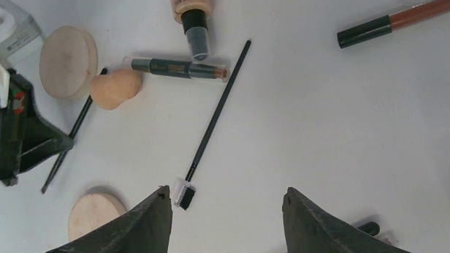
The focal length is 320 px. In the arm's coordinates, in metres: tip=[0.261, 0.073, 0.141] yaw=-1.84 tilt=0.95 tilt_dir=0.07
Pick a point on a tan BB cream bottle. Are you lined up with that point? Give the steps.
Tan BB cream bottle: at (192, 8)
Going straight down, the gripper lands at: (293, 173)
Offset right in the picture ≈ -0.088 m
Offset up in the picture ≈ 0.149 m
Picture right, in the arm's axes = (cos(yaw), sin(yaw)) = (cos(-1.84), sin(-1.84)) = (-0.266, -0.964)
Picture up, in the arm's axes = (-sin(yaw), cos(yaw)) = (0.964, -0.266)
Move = offset right * picture right + offset up * picture up = -0.088 * (-0.266, -0.964) + 0.149 * (0.964, -0.266) = (0.167, 0.045) m
Goal = tip + move = (0.261, 0.073) + (0.167, 0.045) = (0.428, 0.118) m
Distance to move = sqrt(0.167^2 + 0.045^2) = 0.173 m
Lined up (within 0.02 m)? 0.173 >= 0.02, so no
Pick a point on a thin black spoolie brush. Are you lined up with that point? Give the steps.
Thin black spoolie brush: at (183, 193)
Going straight down, the gripper lands at: (293, 173)
Offset right in the picture ≈ -0.111 m
Offset up in the picture ≈ -0.023 m
Picture right, in the arm's axes = (cos(yaw), sin(yaw)) = (cos(-1.84), sin(-1.84)) = (-0.266, -0.964)
Picture up, in the arm's axes = (-sin(yaw), cos(yaw)) = (0.964, -0.266)
Move = offset right * picture right + offset up * picture up = -0.111 * (-0.266, -0.964) + (-0.023) * (0.964, -0.266) = (0.007, 0.113) m
Goal = tip + move = (0.261, 0.073) + (0.007, 0.113) = (0.268, 0.186) m
Distance to move = sqrt(0.007^2 + 0.113^2) = 0.113 m
Lined up (within 0.02 m)? 0.113 >= 0.02, so no
